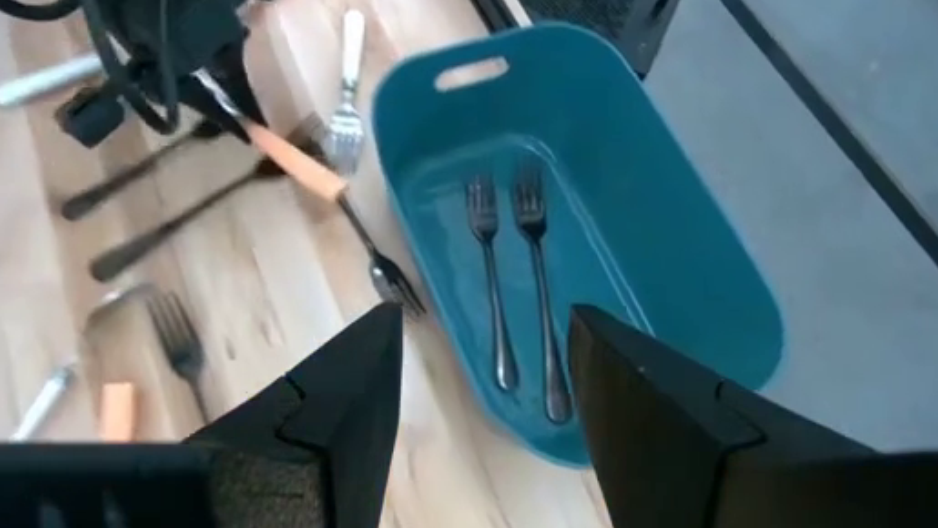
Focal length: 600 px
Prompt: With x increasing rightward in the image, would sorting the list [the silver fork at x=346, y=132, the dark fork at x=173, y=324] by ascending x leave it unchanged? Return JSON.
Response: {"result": "no"}

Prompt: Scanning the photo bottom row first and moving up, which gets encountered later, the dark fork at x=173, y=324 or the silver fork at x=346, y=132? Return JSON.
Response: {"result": "the silver fork"}

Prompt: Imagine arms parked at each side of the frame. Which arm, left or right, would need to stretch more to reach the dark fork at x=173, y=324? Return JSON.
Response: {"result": "right"}

